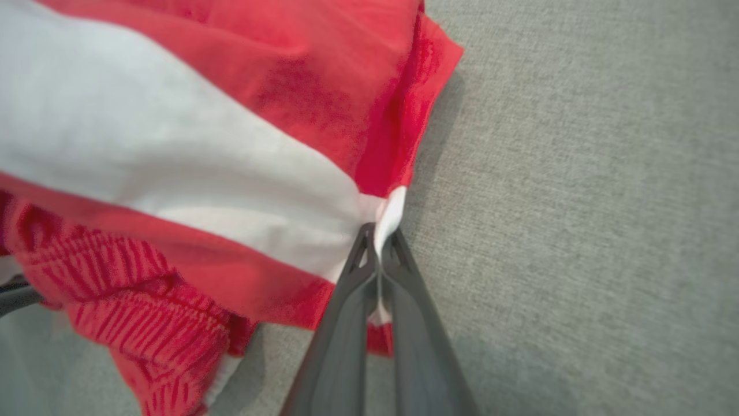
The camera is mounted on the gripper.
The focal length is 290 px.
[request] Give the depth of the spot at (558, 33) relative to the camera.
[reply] ~4.7 inches
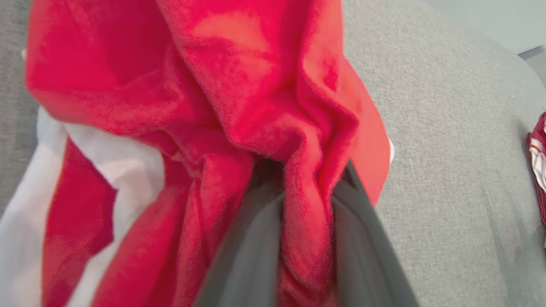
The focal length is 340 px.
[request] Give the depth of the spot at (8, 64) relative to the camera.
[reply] ~5.1 inches
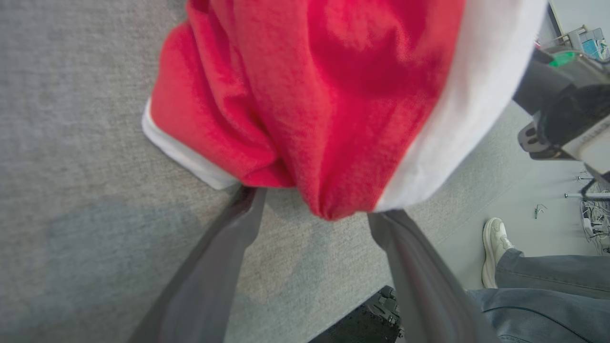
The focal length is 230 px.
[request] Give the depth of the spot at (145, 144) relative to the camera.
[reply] ~3.0 inches
